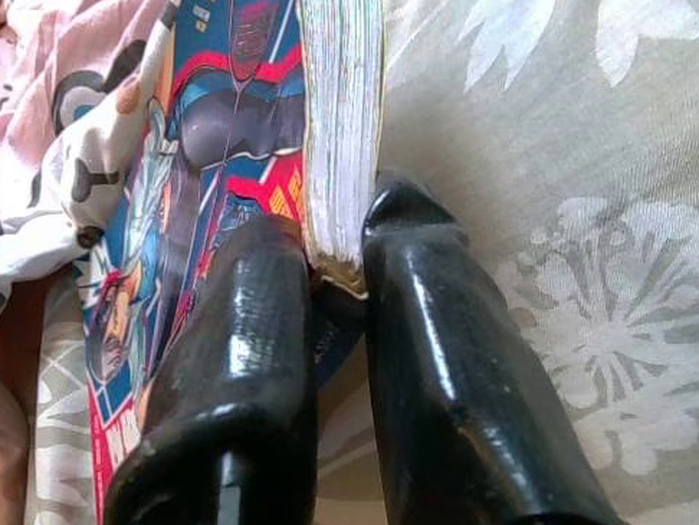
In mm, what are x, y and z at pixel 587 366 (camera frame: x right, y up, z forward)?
(49, -21, 119)

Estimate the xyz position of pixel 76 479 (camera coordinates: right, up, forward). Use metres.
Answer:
(-0.117, -0.093, 0.236)

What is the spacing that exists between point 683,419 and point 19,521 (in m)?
0.311

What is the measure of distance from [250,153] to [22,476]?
239 mm

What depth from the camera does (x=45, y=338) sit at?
0.276 metres

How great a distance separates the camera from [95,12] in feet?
1.114

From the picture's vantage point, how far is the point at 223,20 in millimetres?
177

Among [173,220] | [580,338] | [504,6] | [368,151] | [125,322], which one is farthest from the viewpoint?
[125,322]

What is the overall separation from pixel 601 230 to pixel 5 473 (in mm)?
299

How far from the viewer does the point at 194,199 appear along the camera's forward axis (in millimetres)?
185

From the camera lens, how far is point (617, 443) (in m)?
0.112

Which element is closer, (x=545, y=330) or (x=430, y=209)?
(x=430, y=209)

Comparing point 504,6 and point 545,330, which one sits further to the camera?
point 504,6

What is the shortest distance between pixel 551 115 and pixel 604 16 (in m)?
0.026

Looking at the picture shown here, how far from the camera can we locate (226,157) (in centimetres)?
16.6

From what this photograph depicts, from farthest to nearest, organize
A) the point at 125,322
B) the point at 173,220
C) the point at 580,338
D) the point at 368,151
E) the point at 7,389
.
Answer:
the point at 7,389, the point at 125,322, the point at 173,220, the point at 580,338, the point at 368,151

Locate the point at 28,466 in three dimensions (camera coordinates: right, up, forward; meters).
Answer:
(-0.167, -0.106, 0.284)

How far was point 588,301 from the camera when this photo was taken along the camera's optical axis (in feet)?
0.401

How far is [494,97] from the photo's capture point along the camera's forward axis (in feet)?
0.514

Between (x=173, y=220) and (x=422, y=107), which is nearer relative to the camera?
(x=422, y=107)

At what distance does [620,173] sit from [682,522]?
7.0 cm

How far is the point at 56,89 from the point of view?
1.130 ft
